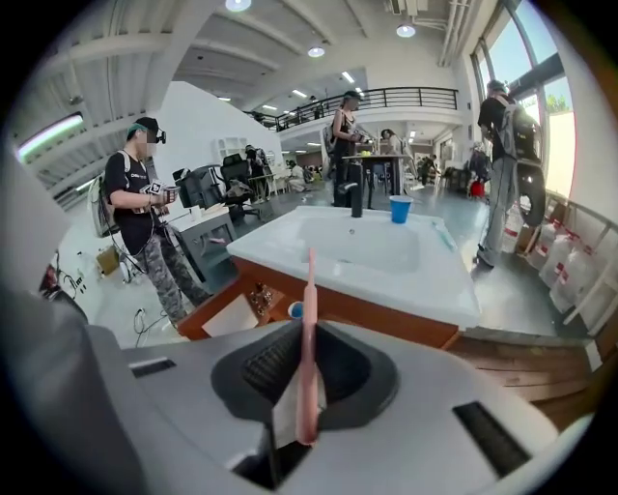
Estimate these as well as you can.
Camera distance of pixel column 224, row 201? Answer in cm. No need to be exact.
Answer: 218 centimeters
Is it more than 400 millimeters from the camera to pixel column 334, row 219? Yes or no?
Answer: yes
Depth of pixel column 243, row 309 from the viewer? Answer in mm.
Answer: 467 millimeters
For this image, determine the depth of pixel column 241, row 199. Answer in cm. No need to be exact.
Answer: 215 centimeters
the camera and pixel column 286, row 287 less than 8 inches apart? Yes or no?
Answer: no
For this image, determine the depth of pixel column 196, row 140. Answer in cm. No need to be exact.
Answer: 229 centimeters
